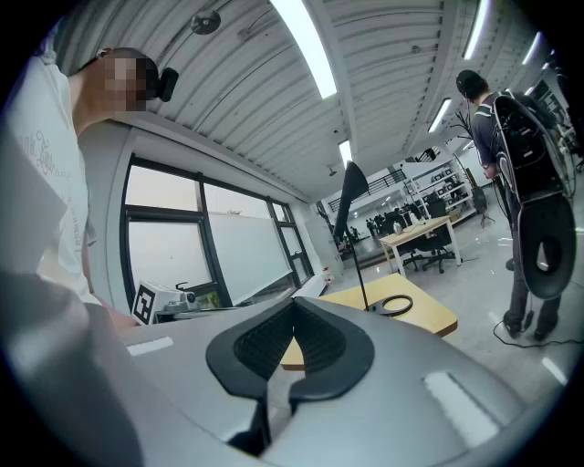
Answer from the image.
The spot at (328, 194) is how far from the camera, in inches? Maybe 179.8 inches.
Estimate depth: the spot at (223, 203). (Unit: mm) The camera is 2007 millimetres from the spot at (223, 203).
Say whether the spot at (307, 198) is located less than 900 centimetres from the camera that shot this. Yes
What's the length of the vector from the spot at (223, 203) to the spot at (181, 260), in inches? 44.3 inches
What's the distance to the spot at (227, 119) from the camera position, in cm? 136.1 centimetres, roughly.
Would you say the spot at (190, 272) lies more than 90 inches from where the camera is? No
